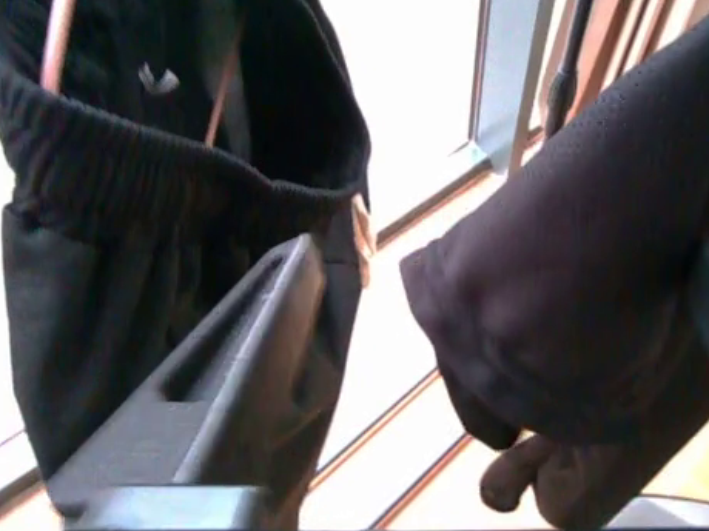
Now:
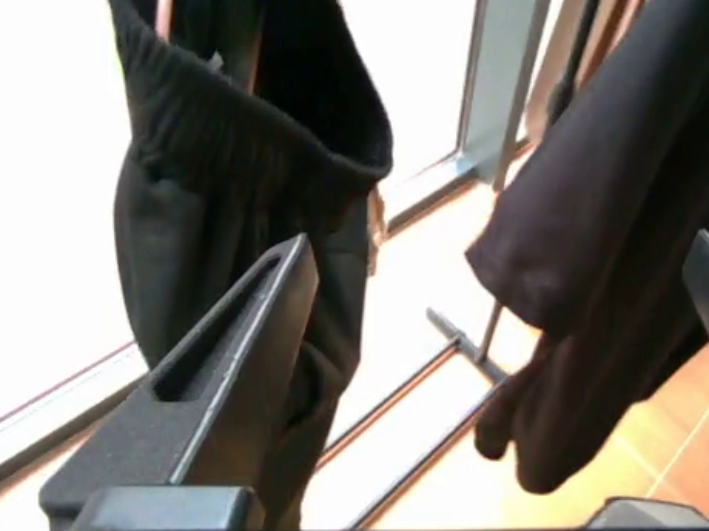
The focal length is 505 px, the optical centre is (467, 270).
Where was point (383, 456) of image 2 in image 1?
[400, 452]
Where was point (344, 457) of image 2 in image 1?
[362, 454]
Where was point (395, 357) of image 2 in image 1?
[411, 353]
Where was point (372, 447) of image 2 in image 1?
[389, 443]
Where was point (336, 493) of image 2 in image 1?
[355, 489]
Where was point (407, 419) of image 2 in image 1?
[424, 415]
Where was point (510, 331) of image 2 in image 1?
hidden
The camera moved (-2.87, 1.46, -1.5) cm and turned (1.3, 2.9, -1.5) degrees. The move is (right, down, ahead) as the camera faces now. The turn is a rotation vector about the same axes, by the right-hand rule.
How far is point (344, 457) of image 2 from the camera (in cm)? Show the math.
Match in image 1: (362, 454)
Lens distortion: small
With the camera's turn undone = (362, 454) rotated by (-1.3, -2.9, 1.5) degrees = (329, 466)
Disparity in x = 329 − 344 = -15 px
Pixels from centre = 329 − 467 = -138 px
Depth = (focal length × move right − pixels from centre × move ahead) / disparity = (505 × (-2.87) − (-138) × (-1.5)) / (-15) = (-1449.35 − 207) / (-15) = -1656.35 / (-15) = 110.4 cm
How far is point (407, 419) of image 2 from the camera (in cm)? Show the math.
Match in image 1: (424, 415)
Lens distortion: small
With the camera's turn undone = (424, 415) rotated by (-1.3, -2.9, 1.5) degrees = (394, 427)
Disparity in x = 394 − 407 = -13 px
Pixels from centre = 394 − 467 = -73 px
Depth = (focal length × move right − pixels from centre × move ahead) / disparity = (505 × (-2.87) − (-73) × (-1.5)) / (-13) = (-1449.35 − 109.5) / (-13) = -1558.85 / (-13) = 119.9 cm
